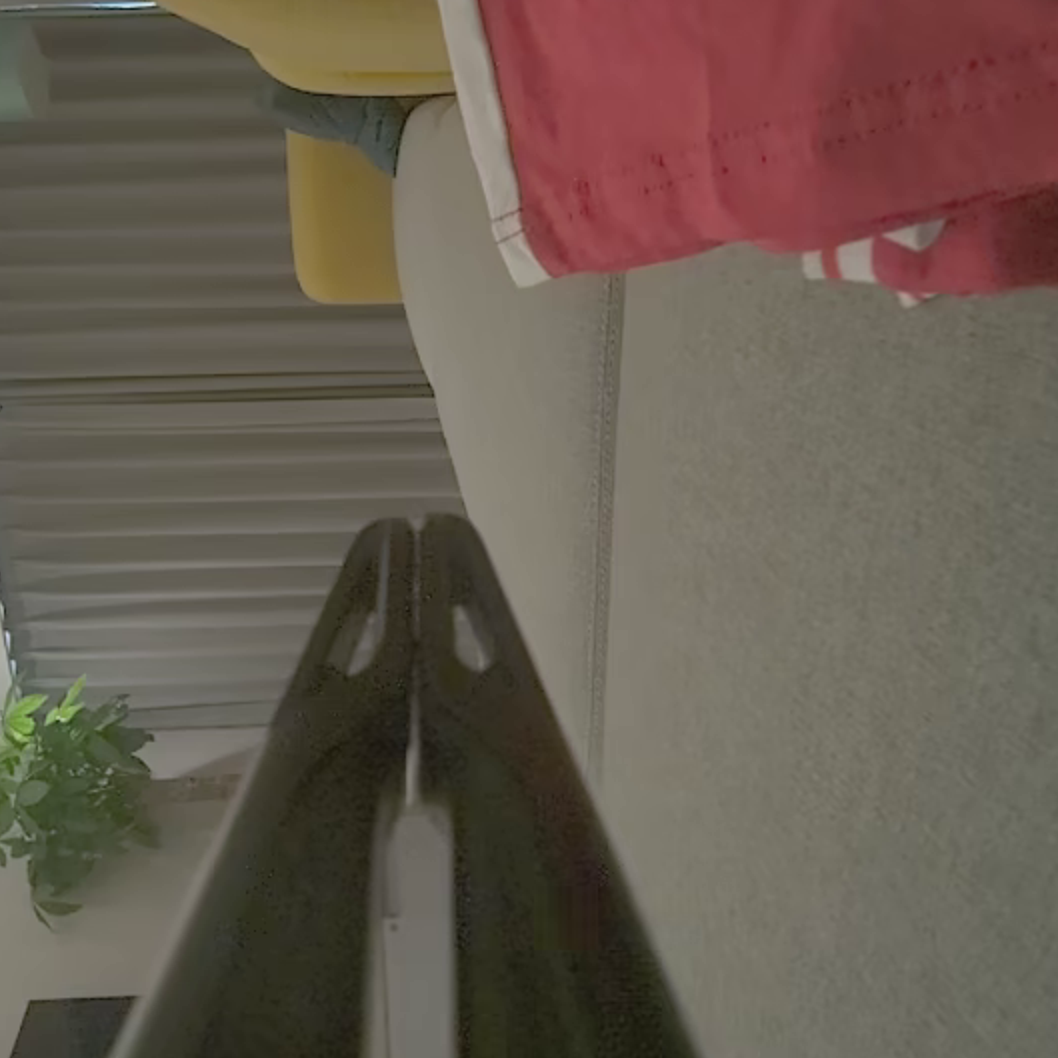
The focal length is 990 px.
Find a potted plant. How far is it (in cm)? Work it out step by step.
Location: (55, 767)
Opposite edges: (2, 716), (116, 855)
Size in pixels = √((116 - 2)² + (855 - 716)²) = 180 px
Real size ≈ 67.2 cm
Depth = focal length · real size / size in pixels = 990 · 67.2 / 180 = 369.6 cm
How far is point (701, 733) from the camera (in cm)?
32.1
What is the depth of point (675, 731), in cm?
34.8
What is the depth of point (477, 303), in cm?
101.6
